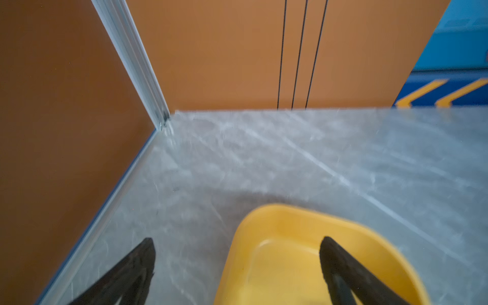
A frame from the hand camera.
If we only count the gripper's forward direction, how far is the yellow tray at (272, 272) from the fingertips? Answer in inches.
That'd be 2.4 inches.
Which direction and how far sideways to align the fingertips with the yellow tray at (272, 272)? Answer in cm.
Probably 4.3 centimeters to the right.
